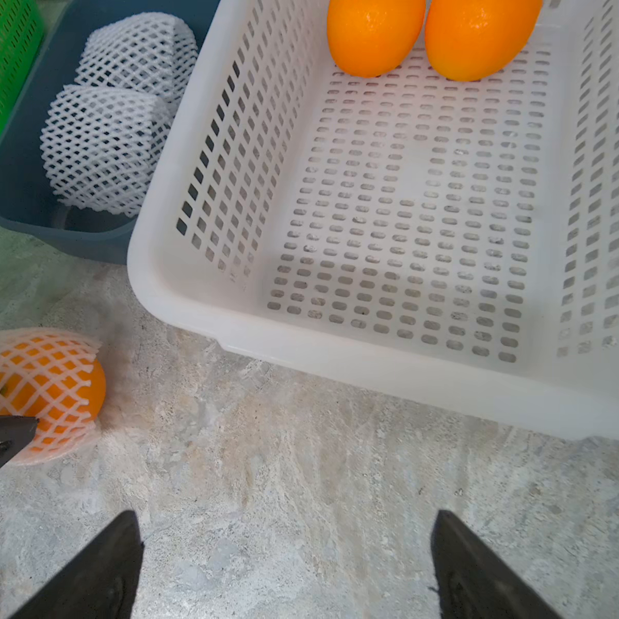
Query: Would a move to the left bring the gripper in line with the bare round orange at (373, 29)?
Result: no
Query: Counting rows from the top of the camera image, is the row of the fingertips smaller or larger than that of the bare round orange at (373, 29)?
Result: larger
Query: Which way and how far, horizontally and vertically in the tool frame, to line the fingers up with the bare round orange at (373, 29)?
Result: 67 mm right, 158 mm up
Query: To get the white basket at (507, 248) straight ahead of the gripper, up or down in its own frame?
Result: up
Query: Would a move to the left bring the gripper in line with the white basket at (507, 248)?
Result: no
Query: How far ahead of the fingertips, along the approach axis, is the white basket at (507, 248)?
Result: 178 mm
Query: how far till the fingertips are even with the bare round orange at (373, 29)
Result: 265 mm
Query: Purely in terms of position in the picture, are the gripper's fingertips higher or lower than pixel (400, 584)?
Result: higher
